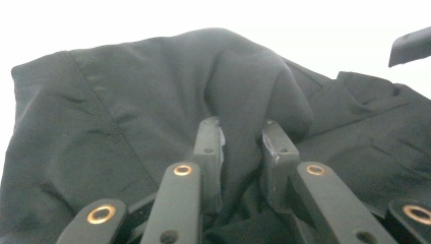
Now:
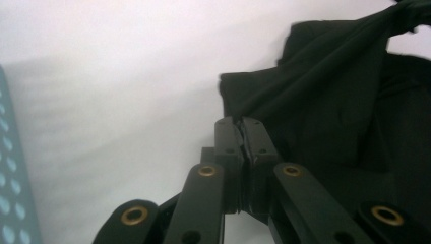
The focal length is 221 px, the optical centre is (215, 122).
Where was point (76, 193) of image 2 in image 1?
out of view
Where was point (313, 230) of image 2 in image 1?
on the gripper
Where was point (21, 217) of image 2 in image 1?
out of view
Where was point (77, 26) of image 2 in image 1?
out of view
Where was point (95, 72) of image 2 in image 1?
out of view
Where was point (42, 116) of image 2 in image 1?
out of view
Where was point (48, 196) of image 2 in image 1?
out of view
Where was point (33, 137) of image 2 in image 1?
out of view
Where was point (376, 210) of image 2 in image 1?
on the gripper
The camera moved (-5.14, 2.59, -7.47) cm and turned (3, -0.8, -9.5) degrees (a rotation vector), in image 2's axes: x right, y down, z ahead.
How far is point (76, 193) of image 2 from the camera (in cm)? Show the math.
Same point in image 1: out of view, so can't triangulate
Depth by eye: about 15.2 cm
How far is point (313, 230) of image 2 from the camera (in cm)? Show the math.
Same point in image 1: it moves with the camera, so can't triangulate
Depth by eye: about 4.9 cm
